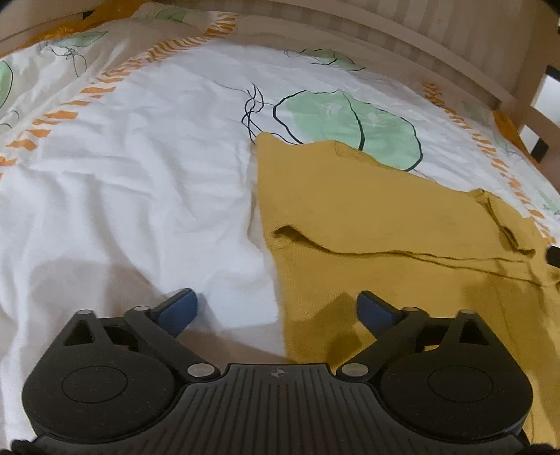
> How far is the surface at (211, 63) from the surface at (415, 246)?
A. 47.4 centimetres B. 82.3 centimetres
A. 47.4 centimetres
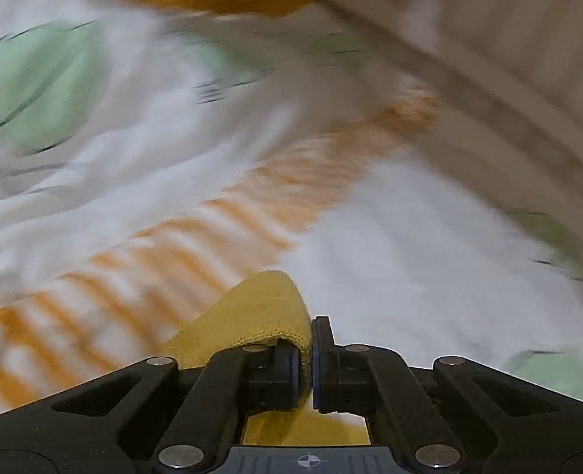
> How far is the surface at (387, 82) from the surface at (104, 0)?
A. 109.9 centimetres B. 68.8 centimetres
B. 68.8 centimetres
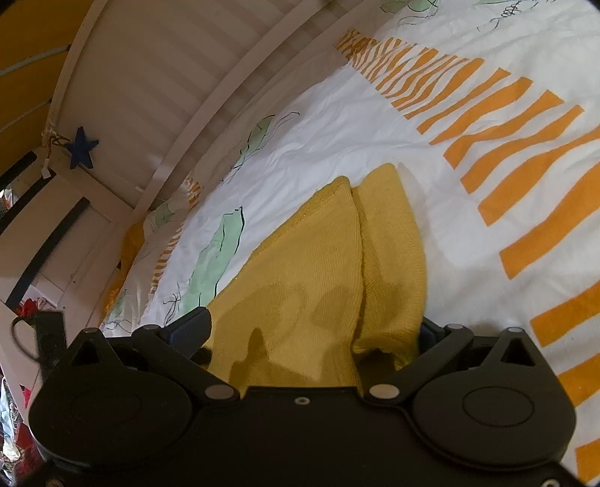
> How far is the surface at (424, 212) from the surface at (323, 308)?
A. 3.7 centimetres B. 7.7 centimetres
B. 7.7 centimetres
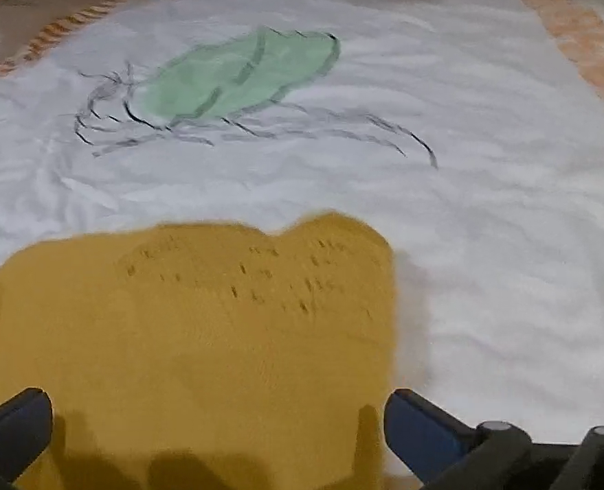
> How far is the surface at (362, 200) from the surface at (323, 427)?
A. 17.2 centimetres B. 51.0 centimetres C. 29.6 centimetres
A. 17.2 centimetres
